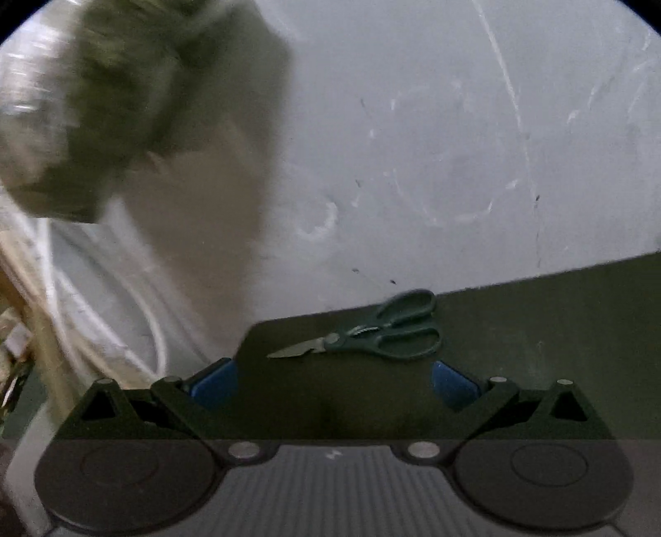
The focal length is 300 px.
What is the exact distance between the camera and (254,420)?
0.952ft

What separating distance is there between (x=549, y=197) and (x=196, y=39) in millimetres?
319

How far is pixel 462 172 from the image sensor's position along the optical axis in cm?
23.2

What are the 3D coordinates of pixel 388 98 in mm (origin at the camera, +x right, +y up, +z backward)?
(43, 146, -208)

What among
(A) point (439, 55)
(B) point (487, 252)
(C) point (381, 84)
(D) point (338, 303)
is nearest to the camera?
(A) point (439, 55)

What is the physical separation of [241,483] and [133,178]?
408 mm

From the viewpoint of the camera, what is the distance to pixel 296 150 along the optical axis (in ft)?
0.844

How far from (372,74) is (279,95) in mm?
82

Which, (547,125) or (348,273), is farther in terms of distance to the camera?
(348,273)

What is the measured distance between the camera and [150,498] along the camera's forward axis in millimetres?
34

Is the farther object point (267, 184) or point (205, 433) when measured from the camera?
point (267, 184)

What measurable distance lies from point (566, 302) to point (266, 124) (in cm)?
31.7

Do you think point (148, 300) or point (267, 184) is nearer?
point (267, 184)

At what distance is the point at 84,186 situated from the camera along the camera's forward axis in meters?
0.180

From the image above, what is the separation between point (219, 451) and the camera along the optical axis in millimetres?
53

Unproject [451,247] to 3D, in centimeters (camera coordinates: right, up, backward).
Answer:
(11.5, 3.6, -28.4)

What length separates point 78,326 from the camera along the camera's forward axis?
1.299 ft

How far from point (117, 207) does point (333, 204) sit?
0.330 m

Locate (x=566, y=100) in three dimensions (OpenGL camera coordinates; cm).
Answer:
(18.5, 14.7, -15.7)

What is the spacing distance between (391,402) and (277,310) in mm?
226

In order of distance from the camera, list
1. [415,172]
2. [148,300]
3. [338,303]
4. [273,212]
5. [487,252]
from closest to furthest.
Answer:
1. [415,172]
2. [487,252]
3. [273,212]
4. [338,303]
5. [148,300]

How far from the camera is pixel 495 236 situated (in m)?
0.261

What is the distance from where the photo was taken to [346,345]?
1.035 feet
